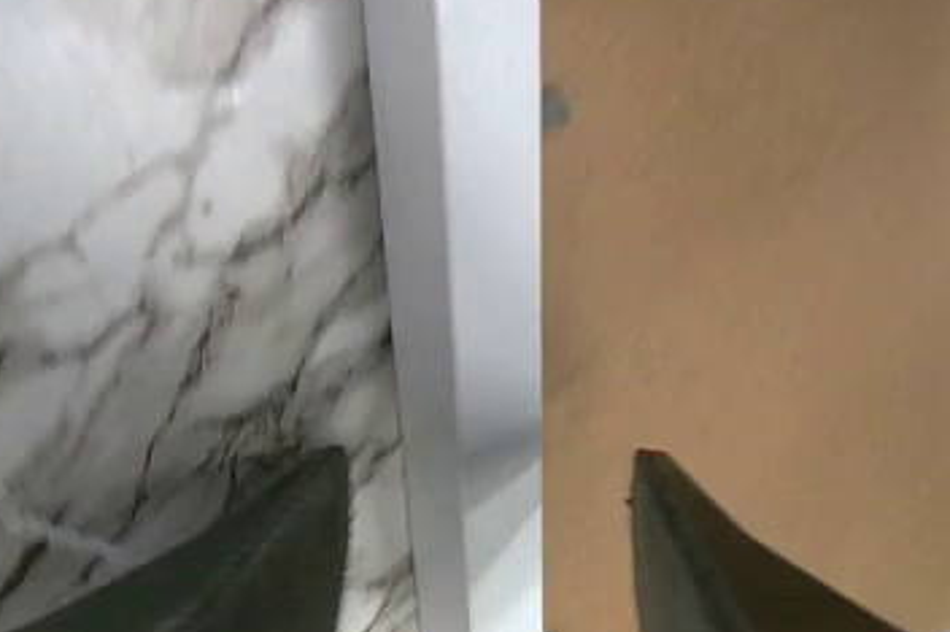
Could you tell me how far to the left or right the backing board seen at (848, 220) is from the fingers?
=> Something like 6.8 cm to the right.
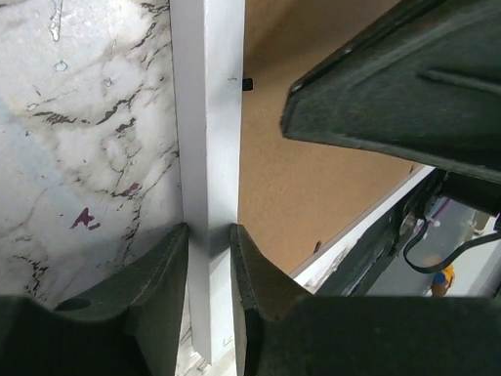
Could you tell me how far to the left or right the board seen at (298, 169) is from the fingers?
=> Something like 4.3 cm to the right.
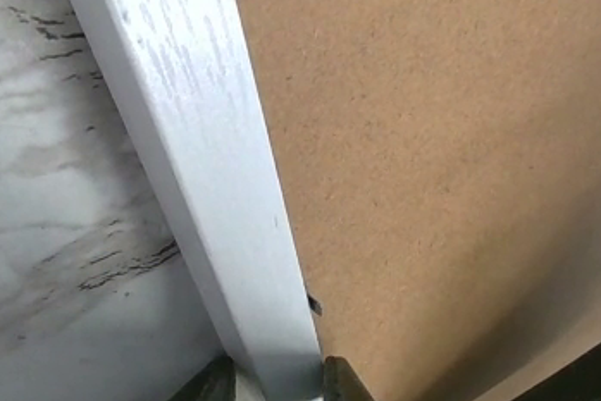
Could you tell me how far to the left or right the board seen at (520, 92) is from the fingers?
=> Something like 5.4 cm to the right.
